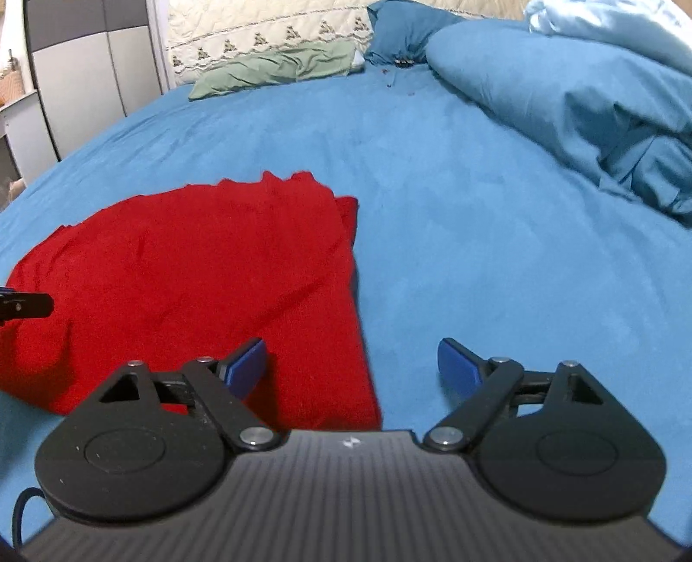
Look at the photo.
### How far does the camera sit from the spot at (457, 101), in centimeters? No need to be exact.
55 centimeters from the camera.

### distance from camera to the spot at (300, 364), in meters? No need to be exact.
0.16 meters, roughly.

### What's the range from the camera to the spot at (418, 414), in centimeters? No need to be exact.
Around 14 centimeters.

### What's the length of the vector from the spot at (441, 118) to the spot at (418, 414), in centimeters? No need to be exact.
Best guess: 46 centimeters.

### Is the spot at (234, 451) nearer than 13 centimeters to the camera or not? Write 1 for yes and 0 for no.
1

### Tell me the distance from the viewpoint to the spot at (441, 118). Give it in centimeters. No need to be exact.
It's roughly 45 centimeters from the lens.

